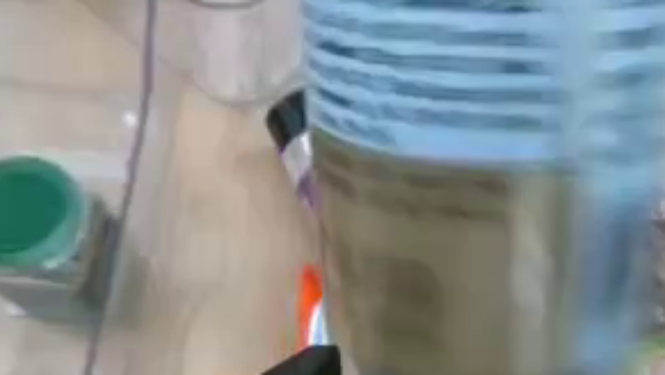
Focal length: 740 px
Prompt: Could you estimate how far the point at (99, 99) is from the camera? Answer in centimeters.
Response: 44.5 cm

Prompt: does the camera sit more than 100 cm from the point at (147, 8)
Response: no

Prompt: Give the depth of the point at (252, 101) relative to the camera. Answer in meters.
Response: 0.446 m

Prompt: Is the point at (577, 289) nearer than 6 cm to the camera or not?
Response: no

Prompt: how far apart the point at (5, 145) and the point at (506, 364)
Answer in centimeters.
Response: 38.6 cm

